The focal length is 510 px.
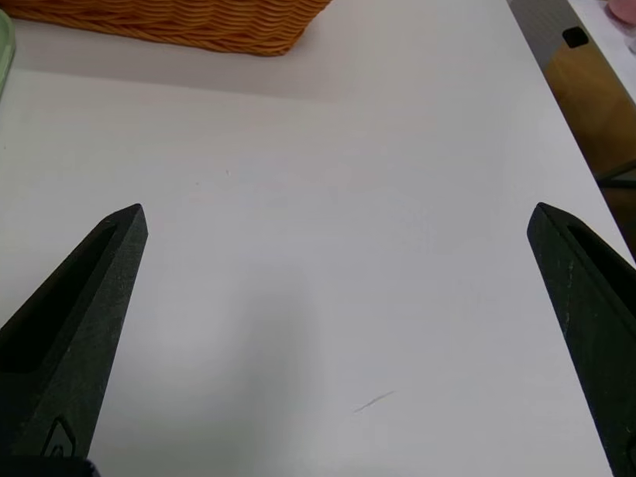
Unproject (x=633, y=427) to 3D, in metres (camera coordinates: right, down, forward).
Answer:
(0.054, 0.033, 0.089)

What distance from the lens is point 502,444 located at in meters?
0.247

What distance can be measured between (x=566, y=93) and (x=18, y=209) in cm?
206.7

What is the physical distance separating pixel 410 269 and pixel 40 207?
0.202 meters

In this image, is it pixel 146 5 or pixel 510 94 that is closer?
pixel 146 5

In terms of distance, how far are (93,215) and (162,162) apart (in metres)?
0.052

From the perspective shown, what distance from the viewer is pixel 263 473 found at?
0.691 ft

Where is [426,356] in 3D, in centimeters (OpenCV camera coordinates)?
(5.6, 6.1, 26.3)

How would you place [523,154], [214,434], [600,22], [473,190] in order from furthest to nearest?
1. [600,22]
2. [523,154]
3. [473,190]
4. [214,434]

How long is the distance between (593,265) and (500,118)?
0.316 m

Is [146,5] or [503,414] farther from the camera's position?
[146,5]

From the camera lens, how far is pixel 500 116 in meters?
0.397

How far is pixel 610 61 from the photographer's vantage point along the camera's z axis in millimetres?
1001

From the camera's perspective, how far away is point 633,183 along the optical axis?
1.617m

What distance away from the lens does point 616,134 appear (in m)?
1.845

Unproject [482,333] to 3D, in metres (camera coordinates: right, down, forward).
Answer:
(0.090, 0.052, 0.281)

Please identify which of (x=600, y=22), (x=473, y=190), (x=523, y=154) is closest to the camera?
(x=473, y=190)

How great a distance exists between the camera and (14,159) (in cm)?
26.2

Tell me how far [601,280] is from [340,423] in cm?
15.7

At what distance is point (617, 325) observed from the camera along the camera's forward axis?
0.094 metres

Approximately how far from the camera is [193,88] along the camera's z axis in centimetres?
32.7

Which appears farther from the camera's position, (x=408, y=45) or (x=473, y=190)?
(x=408, y=45)

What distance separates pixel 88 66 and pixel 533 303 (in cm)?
31.0
